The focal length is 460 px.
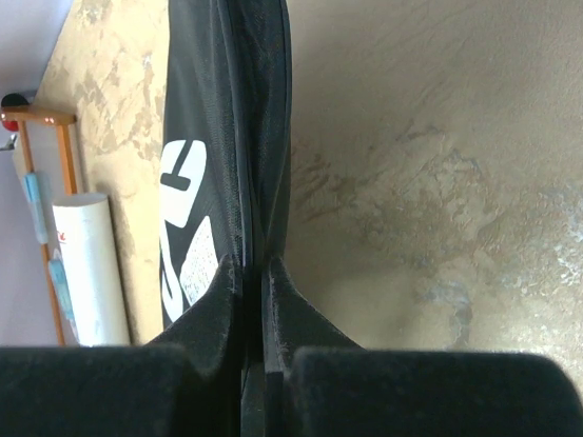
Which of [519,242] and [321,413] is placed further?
[519,242]

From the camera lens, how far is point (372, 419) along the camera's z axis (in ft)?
0.104

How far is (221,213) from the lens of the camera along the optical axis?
6.09 inches

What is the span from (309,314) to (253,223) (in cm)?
4.2

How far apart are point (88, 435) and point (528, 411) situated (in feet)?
0.099

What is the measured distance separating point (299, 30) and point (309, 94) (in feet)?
0.135

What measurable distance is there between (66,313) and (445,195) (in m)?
0.646

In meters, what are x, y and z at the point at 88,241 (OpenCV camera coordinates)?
(-0.246, 0.028, 0.535)

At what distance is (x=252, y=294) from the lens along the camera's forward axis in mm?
113

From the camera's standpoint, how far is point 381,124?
27.3 centimetres

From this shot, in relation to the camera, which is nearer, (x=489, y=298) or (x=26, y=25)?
(x=489, y=298)

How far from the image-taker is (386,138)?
273 millimetres

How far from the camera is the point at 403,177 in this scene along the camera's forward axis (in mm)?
271

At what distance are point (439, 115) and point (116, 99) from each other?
37.0 cm

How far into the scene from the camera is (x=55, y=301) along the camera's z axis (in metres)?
0.814

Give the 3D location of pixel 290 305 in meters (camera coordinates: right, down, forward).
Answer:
(0.000, 0.019, 0.099)

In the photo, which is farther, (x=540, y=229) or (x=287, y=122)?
(x=540, y=229)

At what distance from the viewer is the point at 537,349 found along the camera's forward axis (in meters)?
0.242

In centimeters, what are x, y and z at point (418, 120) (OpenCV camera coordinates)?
(6.9, -5.4, 25.6)

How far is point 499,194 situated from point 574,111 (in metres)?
0.050

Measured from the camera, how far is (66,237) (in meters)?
0.528

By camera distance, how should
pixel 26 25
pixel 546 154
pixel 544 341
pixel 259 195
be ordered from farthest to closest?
pixel 26 25 → pixel 544 341 → pixel 546 154 → pixel 259 195

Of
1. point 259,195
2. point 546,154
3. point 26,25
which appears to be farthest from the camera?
point 26,25
